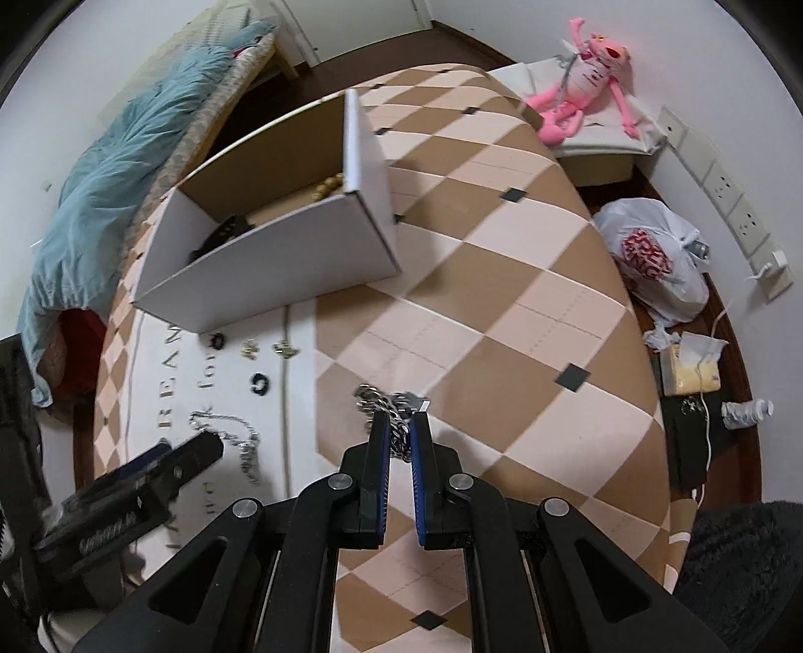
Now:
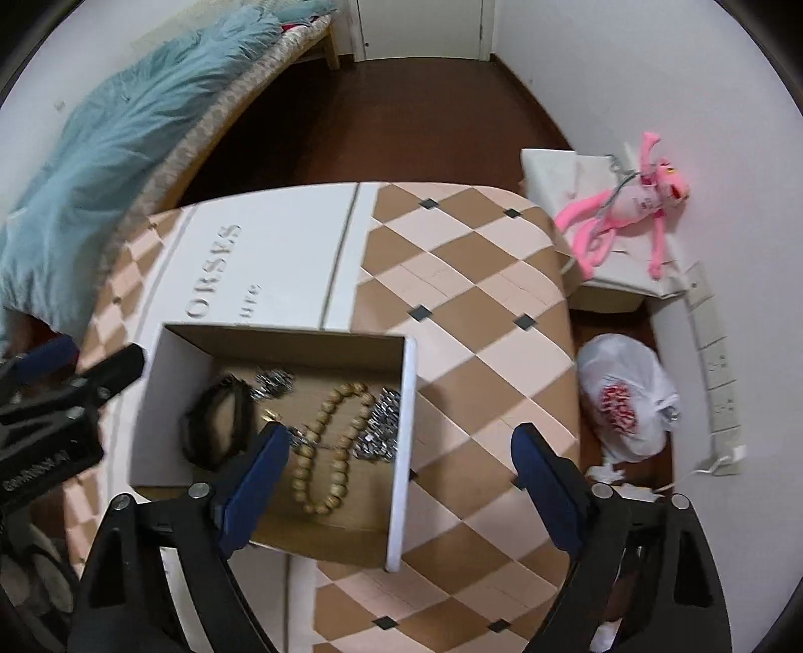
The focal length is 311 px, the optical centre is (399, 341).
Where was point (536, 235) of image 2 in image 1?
[467, 74]
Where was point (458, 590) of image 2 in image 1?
[492, 322]
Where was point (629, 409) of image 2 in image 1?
[653, 244]
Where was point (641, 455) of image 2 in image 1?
[689, 305]
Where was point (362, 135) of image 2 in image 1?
hidden
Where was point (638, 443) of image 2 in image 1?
[679, 286]
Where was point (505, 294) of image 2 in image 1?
[449, 103]
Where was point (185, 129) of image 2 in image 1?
[175, 141]
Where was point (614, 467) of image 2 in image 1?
[667, 330]
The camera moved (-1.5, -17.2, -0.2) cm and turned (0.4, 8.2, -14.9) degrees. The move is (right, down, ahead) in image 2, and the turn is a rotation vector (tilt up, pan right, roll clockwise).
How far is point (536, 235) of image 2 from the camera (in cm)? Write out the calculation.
In image 1: (467, 74)
Lens distortion: too large to triangulate
Depth: about 26.2 cm
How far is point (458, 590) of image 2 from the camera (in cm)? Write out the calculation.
In image 1: (492, 322)
Lens distortion: too large to triangulate
Depth: about 16.2 cm
